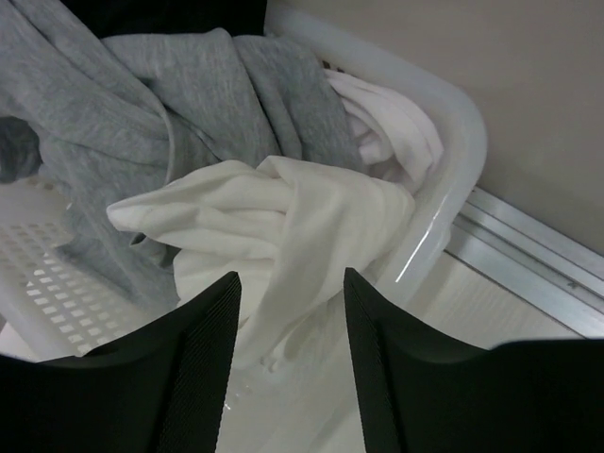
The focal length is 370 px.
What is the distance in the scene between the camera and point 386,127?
0.198 m

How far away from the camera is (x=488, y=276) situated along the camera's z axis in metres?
0.263

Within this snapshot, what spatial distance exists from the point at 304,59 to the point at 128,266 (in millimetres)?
170

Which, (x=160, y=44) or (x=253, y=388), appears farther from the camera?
(x=253, y=388)

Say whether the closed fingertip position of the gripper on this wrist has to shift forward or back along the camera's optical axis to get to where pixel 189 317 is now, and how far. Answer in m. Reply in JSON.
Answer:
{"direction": "back", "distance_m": 0.052}

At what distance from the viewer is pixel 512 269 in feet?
0.854

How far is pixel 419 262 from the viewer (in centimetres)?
18.0

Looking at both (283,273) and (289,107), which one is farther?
(289,107)

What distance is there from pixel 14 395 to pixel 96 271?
0.293 meters

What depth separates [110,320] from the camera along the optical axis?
0.907 ft

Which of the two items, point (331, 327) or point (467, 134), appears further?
point (331, 327)

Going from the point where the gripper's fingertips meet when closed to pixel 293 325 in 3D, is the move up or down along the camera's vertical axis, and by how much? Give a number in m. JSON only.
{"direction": "down", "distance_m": 0.032}

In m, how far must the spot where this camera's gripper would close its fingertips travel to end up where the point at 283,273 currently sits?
0.024

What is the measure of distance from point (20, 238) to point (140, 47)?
198 millimetres

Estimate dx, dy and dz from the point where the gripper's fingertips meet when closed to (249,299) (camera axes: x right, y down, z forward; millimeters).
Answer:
(-22, 15, 36)

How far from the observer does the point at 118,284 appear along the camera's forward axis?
0.977ft

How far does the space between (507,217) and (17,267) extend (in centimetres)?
36.1

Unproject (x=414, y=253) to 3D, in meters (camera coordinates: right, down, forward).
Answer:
(0.054, 0.011, 0.181)

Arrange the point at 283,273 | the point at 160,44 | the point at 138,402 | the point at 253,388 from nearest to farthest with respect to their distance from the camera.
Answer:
1. the point at 138,402
2. the point at 283,273
3. the point at 160,44
4. the point at 253,388

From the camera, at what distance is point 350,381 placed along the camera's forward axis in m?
0.186

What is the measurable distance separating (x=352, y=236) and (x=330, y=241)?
1.1 cm

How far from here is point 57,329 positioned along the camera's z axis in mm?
249

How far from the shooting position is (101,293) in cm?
29.0

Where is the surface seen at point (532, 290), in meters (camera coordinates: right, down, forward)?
(0.159, 0.042, 0.255)

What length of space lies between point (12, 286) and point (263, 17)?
249mm

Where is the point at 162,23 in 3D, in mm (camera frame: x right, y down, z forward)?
(-75, -110, 196)

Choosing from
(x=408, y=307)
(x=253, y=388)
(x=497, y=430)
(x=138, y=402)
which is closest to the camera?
(x=497, y=430)
